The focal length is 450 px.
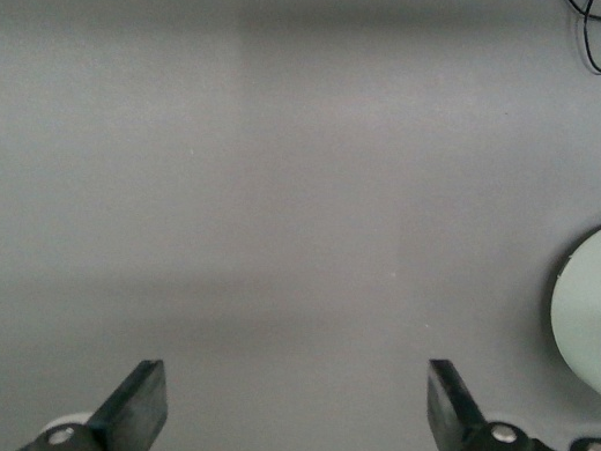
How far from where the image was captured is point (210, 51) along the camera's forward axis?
561mm

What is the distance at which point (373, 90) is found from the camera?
56.0cm

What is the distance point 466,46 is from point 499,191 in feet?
0.62

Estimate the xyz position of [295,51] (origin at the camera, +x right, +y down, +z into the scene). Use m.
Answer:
(-0.006, -0.218, 0.557)

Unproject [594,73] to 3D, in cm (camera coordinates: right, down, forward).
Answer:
(37.2, -19.2, 54.4)

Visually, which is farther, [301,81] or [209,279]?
[209,279]

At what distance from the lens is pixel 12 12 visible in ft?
1.85

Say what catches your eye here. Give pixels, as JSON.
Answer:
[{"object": "loose black cable", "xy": [592, 21]}]

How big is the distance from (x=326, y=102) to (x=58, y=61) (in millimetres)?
345

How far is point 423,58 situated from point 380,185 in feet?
0.55

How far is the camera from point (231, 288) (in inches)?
23.99

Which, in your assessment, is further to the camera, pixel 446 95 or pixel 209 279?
pixel 209 279

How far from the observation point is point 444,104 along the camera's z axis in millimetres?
559

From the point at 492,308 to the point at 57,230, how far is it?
1.956ft

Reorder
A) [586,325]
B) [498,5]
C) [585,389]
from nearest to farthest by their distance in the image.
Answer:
[586,325]
[498,5]
[585,389]

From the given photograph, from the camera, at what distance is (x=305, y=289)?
605 mm

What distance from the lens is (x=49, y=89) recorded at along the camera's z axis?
0.58 meters

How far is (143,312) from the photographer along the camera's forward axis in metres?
0.62
